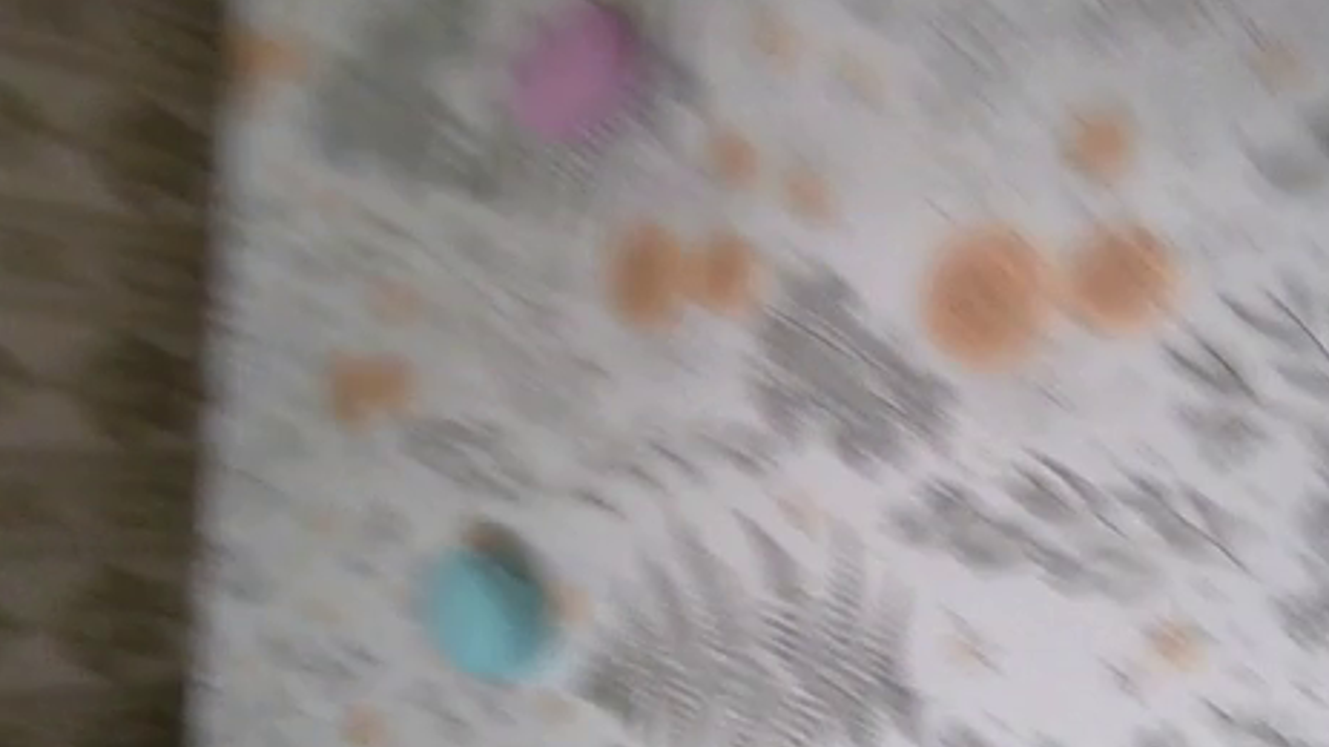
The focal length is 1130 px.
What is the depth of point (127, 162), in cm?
66.5
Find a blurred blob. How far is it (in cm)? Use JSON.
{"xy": [489, 607], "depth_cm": 43.1}
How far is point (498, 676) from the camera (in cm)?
46.6
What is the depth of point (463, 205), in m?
0.494
